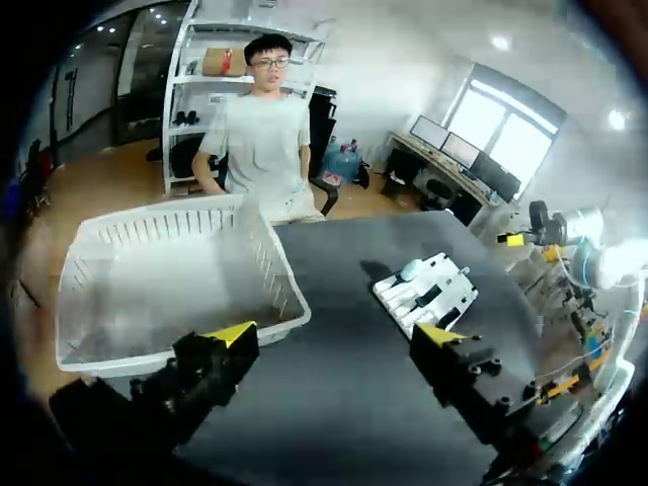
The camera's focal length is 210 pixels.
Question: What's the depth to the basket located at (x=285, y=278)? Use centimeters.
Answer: 25.2 centimeters.

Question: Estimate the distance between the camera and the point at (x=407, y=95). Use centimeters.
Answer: 221.2 centimeters.

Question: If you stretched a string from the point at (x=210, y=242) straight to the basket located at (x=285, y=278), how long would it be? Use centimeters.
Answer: 18.1 centimeters.

